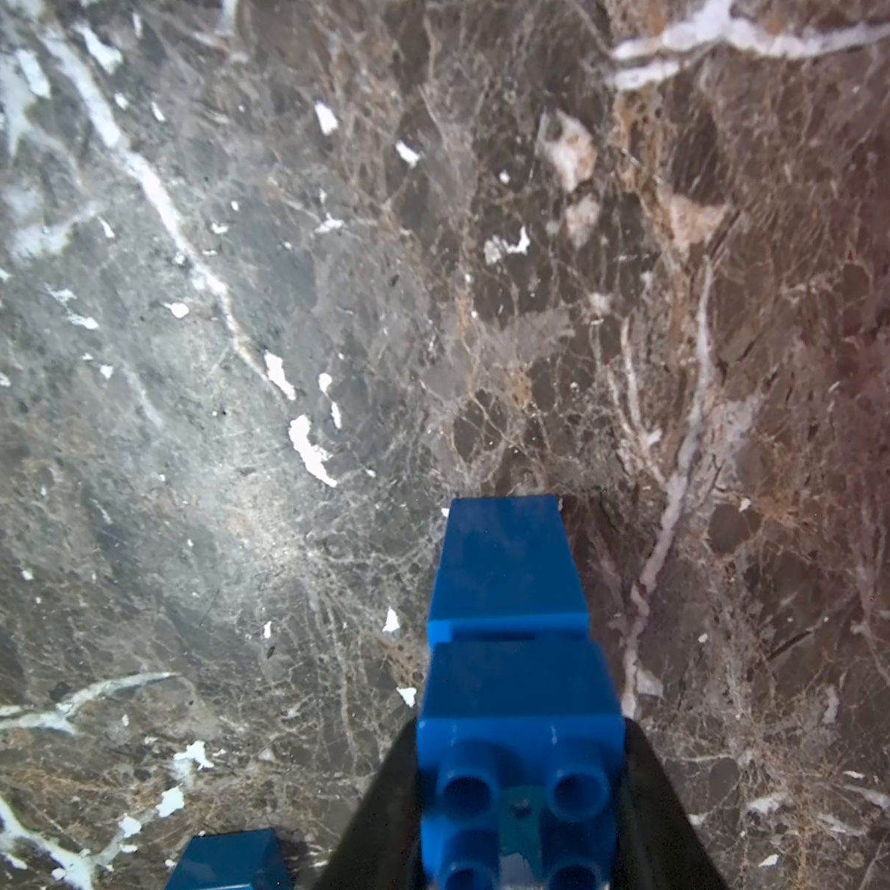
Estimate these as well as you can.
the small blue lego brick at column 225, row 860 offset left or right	Left 105 mm.
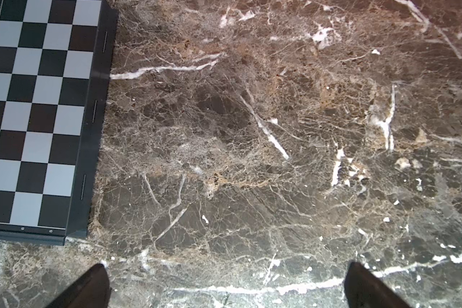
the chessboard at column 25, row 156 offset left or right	Left 193 mm.
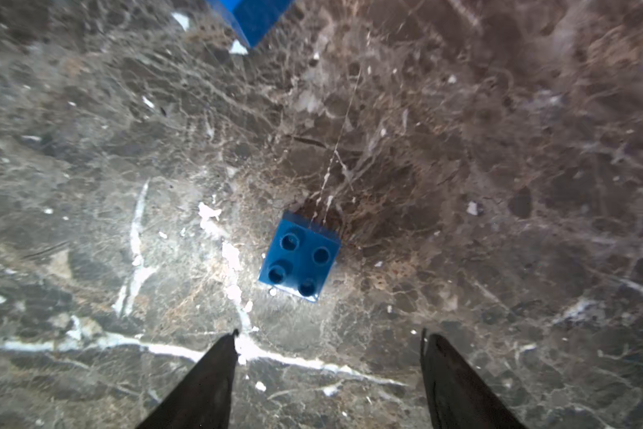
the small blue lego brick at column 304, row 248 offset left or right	Left 13 mm.
